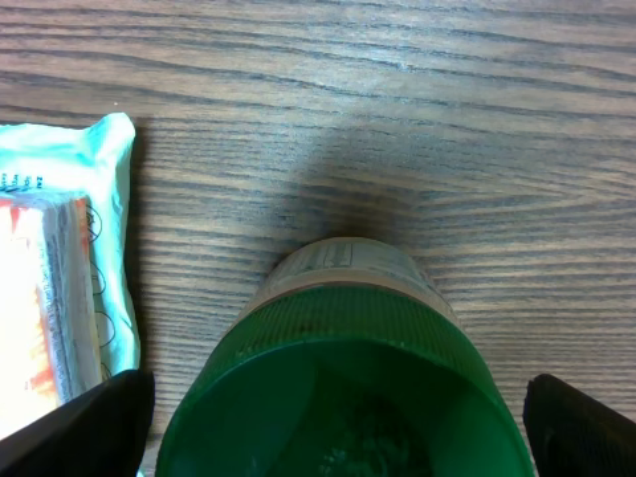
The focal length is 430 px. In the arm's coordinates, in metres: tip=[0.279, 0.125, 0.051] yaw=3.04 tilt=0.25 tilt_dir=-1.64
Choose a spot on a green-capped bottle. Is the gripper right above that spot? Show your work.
Green-capped bottle: at (345, 384)
Spot straight below the gripper: (339, 394)
Error right in the image ≈ 0.001 m
Error up in the image ≈ 0.013 m
Image right, in the arm's axes = (cos(yaw), sin(yaw)) = (cos(3.04), sin(3.04)) = (-0.995, 0.101)
Image up, in the arm's axes = (-sin(yaw), cos(yaw)) = (-0.101, -0.995)
Move = error right × image right + error up × image up = 0.001 × (-0.995, 0.101) + 0.013 × (-0.101, -0.995) = (-0.002, -0.013) m
New position = tip + move = (0.279, 0.125) + (-0.002, -0.013) = (0.277, 0.112) m
Distance to move = √((-0.002)² + (-0.013)²) = 0.013 m
Lined up (within 0.02 m)? 0.013 < 0.02, so yes
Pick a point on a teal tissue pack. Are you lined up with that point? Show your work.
Teal tissue pack: at (13, 265)
Spot straight below the gripper: (339, 394)
Error right in the image ≈ -0.080 m
Error up in the image ≈ 0.025 m
Image right, in the arm's axes = (cos(yaw), sin(yaw)) = (cos(3.04), sin(3.04)) = (-0.995, 0.101)
Image up, in the arm's axes = (-sin(yaw), cos(yaw)) = (-0.101, -0.995)
Move = error right × image right + error up × image up = -0.080 × (-0.995, 0.101) + 0.025 × (-0.101, -0.995) = (0.077, -0.033) m
New position = tip + move = (0.279, 0.125) + (0.077, -0.033) = (0.356, 0.092) m
Distance to move = √(0.077² + (-0.033)²) = 0.084 m
Lined up (within 0.02 m)? 0.084 ≥ 0.02, so no
